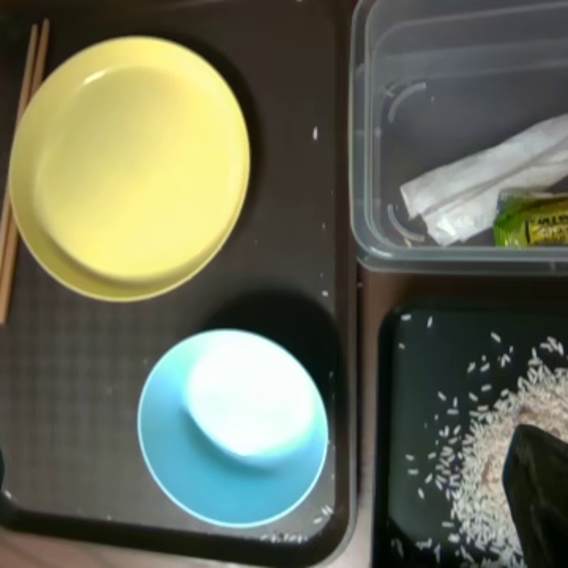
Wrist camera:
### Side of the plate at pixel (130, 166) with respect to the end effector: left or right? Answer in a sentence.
Pretty sure it's left.

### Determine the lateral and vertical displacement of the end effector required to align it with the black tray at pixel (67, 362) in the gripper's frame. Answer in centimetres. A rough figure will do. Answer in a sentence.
To center the black tray at pixel (67, 362) on the tool axis, the gripper moves 14 centimeters to the left and 15 centimeters down.

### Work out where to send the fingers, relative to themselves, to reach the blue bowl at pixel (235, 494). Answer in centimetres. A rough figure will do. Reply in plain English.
About 1 centimeter to the left, 19 centimeters down and 17 centimeters forward.

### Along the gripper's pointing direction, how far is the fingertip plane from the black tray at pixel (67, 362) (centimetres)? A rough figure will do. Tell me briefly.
Around 26 centimeters forward.

